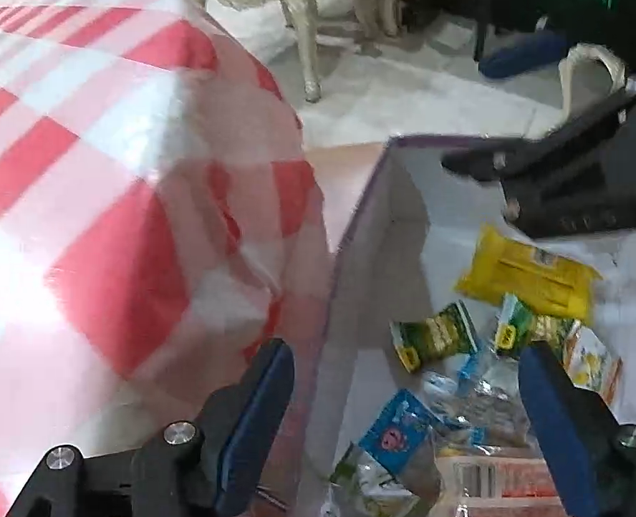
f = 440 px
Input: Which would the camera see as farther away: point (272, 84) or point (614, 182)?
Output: point (272, 84)
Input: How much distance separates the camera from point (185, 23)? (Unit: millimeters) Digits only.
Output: 248
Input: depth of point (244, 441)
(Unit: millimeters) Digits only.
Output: 81
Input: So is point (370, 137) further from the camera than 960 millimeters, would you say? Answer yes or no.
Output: yes
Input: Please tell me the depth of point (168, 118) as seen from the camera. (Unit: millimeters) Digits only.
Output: 182
